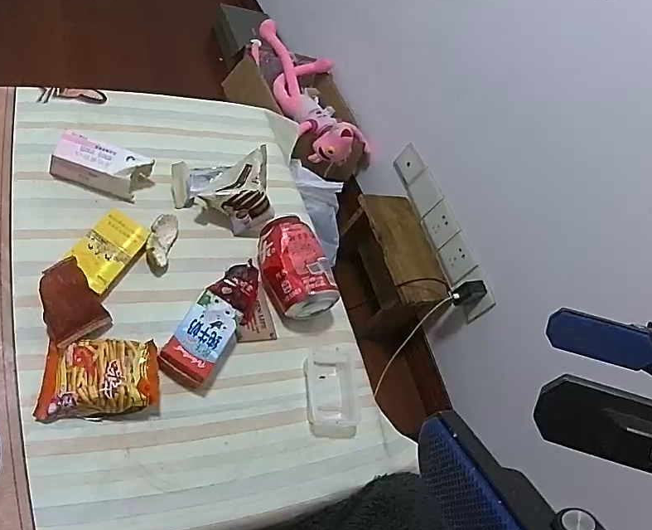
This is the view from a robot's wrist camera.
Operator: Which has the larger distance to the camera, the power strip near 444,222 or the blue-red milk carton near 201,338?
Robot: the power strip
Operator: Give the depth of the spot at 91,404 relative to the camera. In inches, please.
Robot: 15.5 in
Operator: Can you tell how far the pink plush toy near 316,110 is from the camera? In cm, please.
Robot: 124.6 cm
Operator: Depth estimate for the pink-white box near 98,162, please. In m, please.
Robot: 0.516 m
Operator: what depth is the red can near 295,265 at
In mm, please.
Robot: 554 mm
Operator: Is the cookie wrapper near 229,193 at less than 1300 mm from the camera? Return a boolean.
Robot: true
